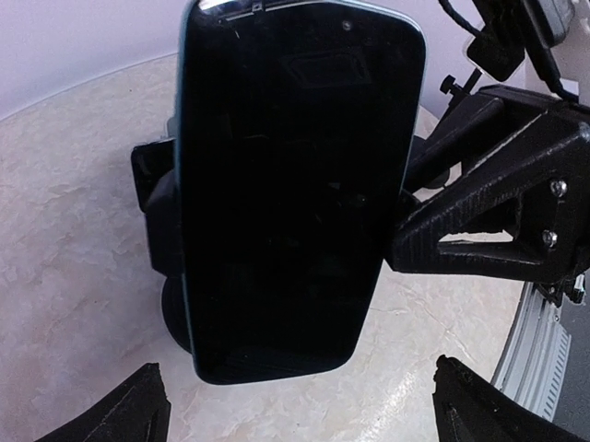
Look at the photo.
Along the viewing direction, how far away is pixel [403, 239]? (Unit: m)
The camera is 0.096 m from pixel [403, 239].

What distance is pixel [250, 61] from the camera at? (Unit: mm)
Roughly 74 mm.

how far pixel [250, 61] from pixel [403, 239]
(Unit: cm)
I'd say 6.7 cm.

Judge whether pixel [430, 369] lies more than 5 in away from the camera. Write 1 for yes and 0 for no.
1

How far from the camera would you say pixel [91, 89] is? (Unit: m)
I'd say 0.410 m.

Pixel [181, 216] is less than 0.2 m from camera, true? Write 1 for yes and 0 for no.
1

